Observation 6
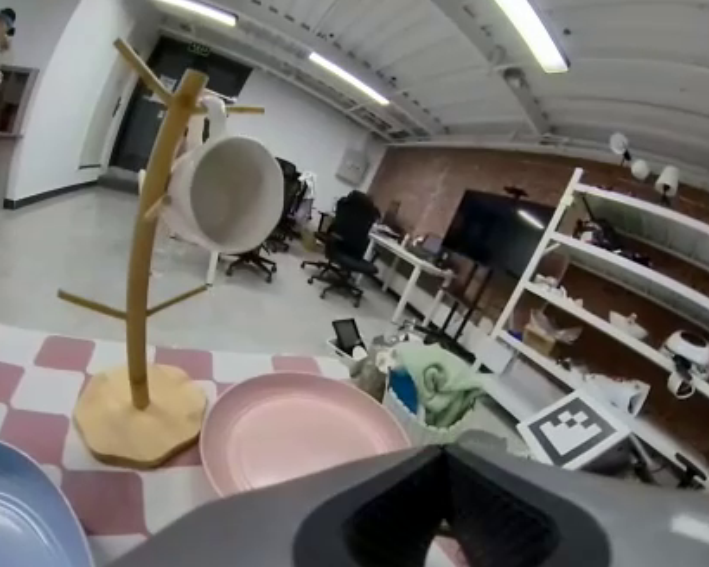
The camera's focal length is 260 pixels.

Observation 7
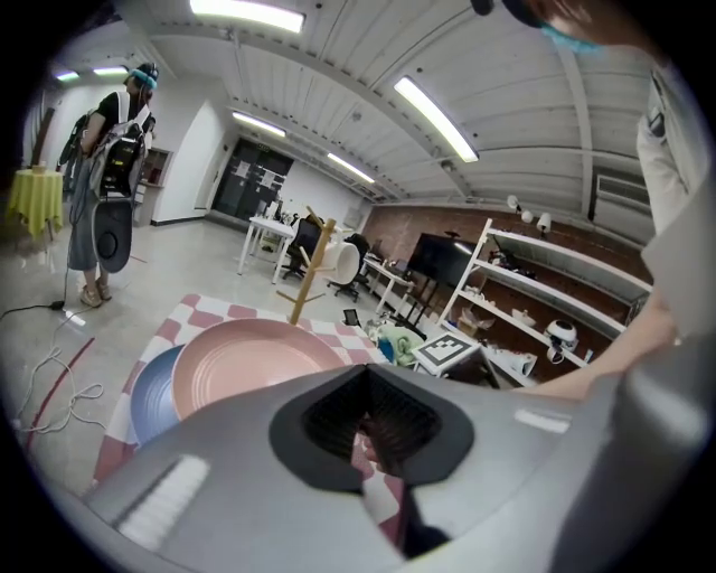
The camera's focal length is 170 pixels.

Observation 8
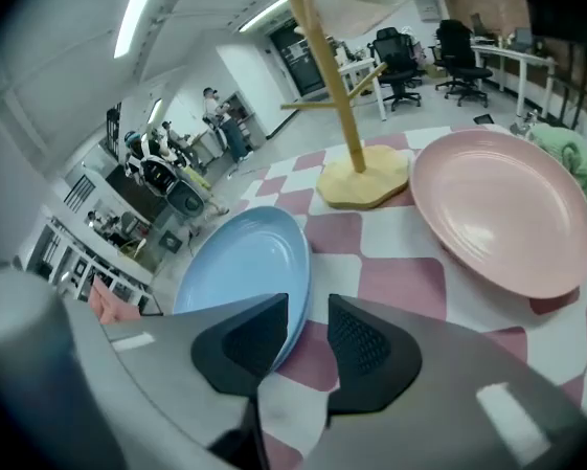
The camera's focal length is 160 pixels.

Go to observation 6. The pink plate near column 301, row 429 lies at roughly 0.32 m from the camera.
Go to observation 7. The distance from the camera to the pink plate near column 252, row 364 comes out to 0.22 m.
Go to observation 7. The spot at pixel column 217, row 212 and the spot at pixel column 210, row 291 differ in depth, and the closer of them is the spot at pixel column 210, row 291.
